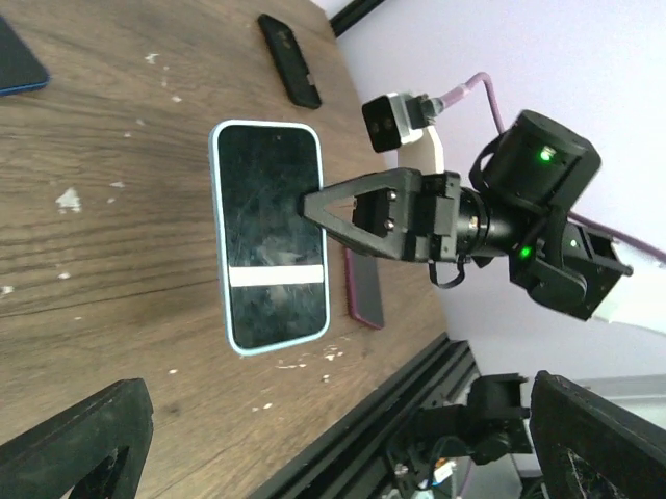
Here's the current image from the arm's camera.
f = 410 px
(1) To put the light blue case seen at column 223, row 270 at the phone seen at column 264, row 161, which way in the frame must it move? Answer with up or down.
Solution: Up.
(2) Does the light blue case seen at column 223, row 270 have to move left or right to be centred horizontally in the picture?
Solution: Right.
